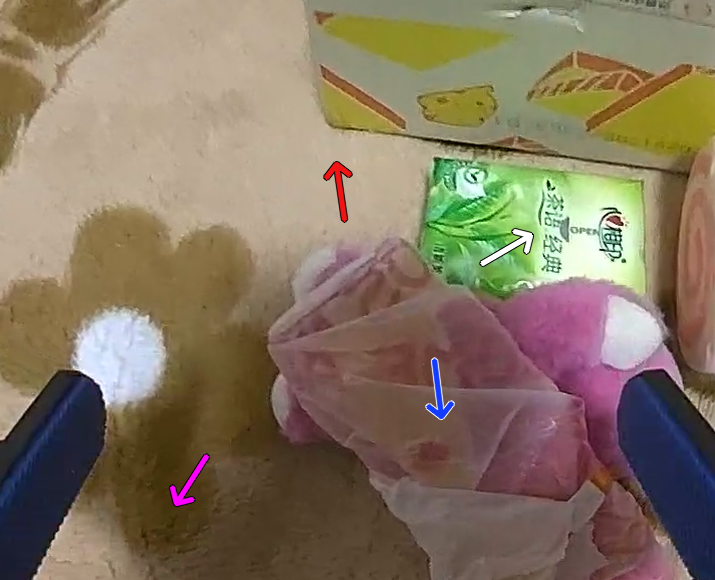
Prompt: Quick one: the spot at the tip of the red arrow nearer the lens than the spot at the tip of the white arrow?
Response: No.

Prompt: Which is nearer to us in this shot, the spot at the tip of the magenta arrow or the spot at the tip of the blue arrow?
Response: The spot at the tip of the blue arrow.

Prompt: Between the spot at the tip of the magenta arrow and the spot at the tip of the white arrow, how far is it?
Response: 0.143 m.

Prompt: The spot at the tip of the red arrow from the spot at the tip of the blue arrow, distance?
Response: 0.125 m.

